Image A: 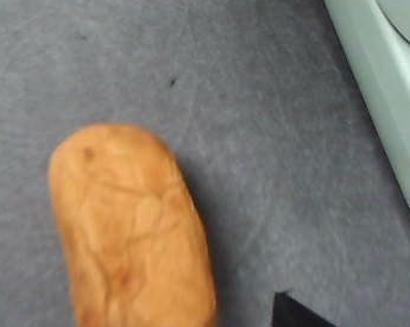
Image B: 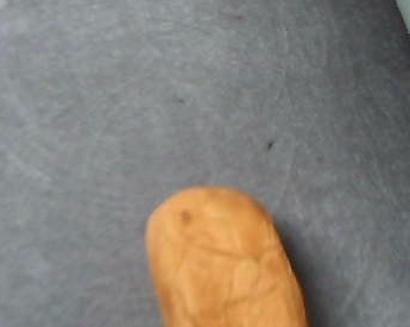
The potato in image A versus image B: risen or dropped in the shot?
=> risen
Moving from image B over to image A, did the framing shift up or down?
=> down
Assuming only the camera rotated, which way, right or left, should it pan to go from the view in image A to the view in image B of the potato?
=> left
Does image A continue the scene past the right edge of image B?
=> yes
